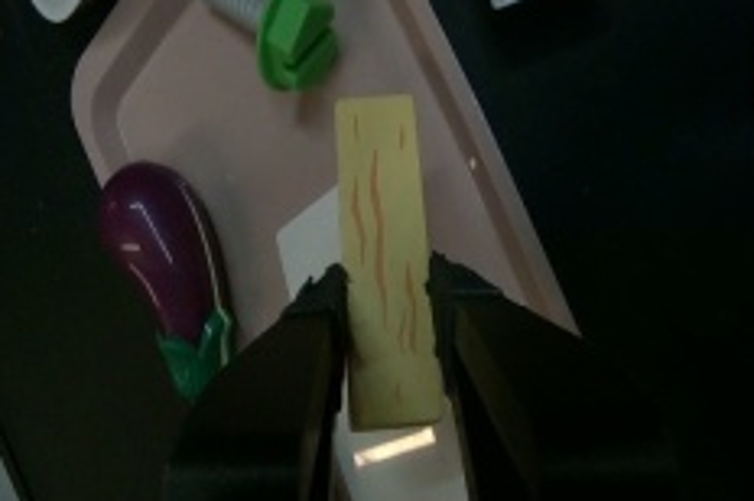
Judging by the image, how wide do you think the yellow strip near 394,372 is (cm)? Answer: 2.1 cm
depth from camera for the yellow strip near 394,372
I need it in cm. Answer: 12.9 cm
